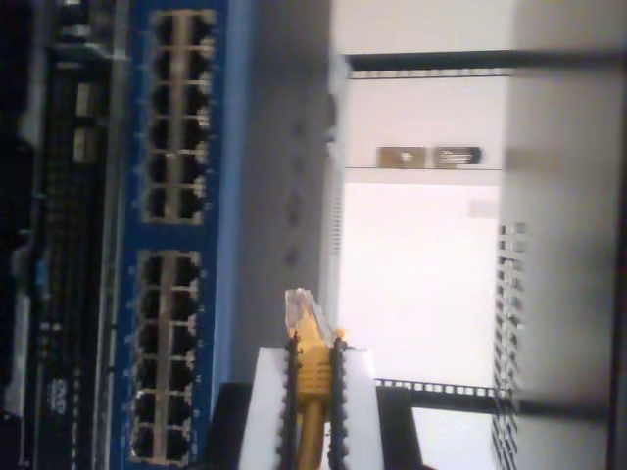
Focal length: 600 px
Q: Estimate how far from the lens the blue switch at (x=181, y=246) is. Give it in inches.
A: Around 9.6 inches.
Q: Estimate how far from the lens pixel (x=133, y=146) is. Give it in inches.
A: Around 9.8 inches.
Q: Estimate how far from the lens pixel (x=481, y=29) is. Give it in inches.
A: Around 36.9 inches.
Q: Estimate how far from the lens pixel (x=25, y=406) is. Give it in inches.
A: Around 9.6 inches.
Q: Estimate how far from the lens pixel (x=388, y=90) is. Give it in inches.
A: Around 45.1 inches.
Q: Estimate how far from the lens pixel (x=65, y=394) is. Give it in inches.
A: Around 9.5 inches.
